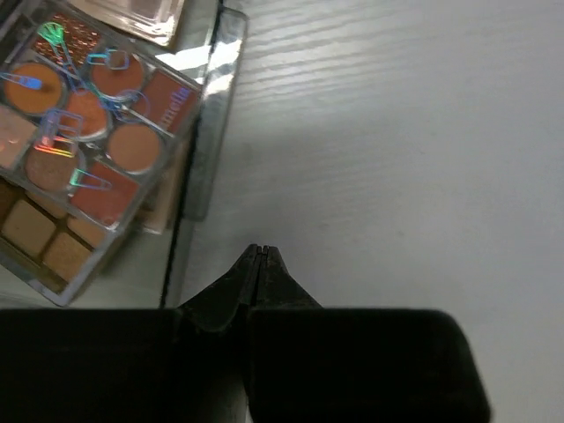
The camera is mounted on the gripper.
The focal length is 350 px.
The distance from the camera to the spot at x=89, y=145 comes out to 0.13 m.
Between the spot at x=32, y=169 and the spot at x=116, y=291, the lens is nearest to the spot at x=32, y=169.
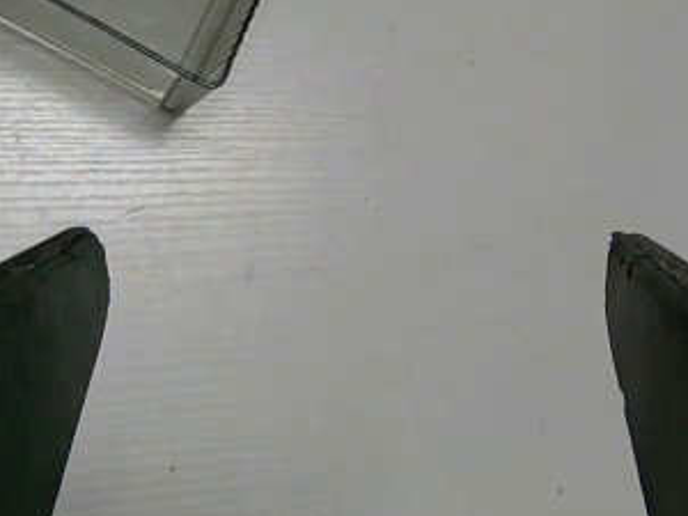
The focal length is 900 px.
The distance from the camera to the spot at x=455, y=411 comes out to 0.38 m.
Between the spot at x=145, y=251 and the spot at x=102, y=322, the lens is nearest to the spot at x=102, y=322.
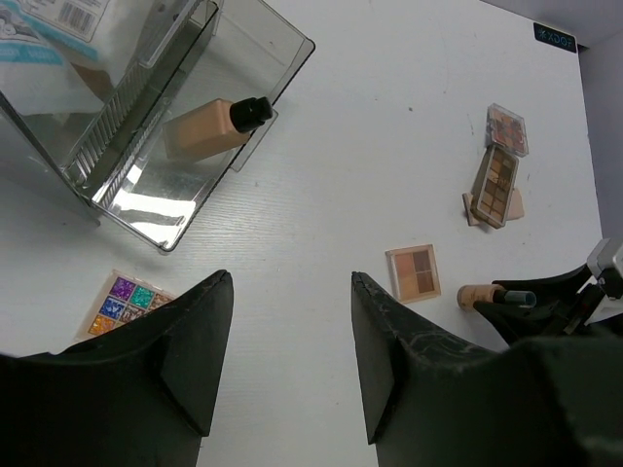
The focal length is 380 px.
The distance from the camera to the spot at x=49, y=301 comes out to 0.34 m.
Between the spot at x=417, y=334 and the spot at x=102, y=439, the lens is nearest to the spot at x=102, y=439.
